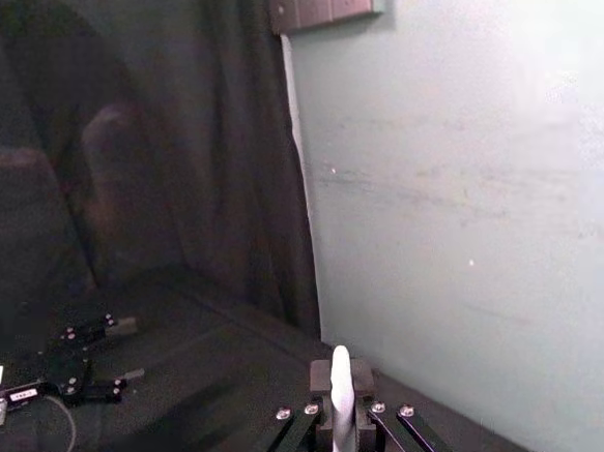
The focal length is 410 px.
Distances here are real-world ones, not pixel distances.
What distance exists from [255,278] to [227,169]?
28.8 cm

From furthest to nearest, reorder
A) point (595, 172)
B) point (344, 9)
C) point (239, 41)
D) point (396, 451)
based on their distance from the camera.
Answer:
point (239, 41)
point (344, 9)
point (595, 172)
point (396, 451)

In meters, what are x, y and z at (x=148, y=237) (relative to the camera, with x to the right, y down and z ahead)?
(-0.346, 0.026, 0.930)

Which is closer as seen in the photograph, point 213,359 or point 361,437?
point 361,437

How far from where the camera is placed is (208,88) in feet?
2.86

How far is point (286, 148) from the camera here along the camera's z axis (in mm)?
933

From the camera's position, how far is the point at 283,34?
0.85m

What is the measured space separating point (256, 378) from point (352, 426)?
453mm

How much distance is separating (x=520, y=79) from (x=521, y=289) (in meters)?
0.34

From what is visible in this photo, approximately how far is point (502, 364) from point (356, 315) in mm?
353

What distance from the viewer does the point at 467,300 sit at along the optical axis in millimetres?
760

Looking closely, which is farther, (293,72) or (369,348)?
(369,348)

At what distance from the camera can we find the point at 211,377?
57.6cm

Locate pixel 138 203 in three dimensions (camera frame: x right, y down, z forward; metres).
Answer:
(-0.357, -0.050, 0.897)

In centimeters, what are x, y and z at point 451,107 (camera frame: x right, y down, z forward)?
(24.9, -19.9, 66.9)

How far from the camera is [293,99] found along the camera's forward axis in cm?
92.4

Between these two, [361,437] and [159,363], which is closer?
[361,437]

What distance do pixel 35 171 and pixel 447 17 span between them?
2.547ft

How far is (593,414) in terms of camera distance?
0.65m

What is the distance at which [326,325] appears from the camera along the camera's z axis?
110.8cm

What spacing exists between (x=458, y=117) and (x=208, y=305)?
552 mm

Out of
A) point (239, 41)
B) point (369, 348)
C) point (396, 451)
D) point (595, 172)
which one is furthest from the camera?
point (369, 348)

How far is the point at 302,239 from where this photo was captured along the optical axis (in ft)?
3.26
